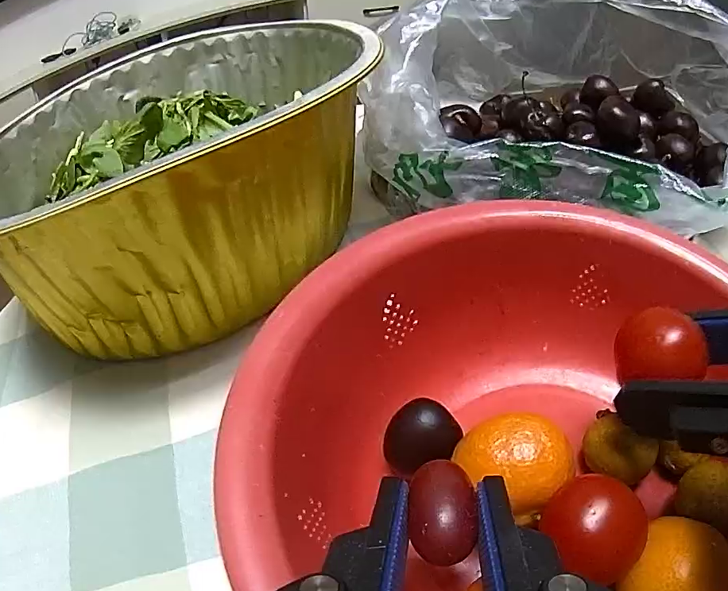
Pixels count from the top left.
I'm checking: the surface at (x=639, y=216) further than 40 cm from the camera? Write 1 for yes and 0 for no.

0

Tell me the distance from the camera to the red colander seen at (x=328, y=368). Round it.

around 15 cm

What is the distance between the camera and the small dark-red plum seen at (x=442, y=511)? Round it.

around 11 cm

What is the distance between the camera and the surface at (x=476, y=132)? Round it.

around 29 cm

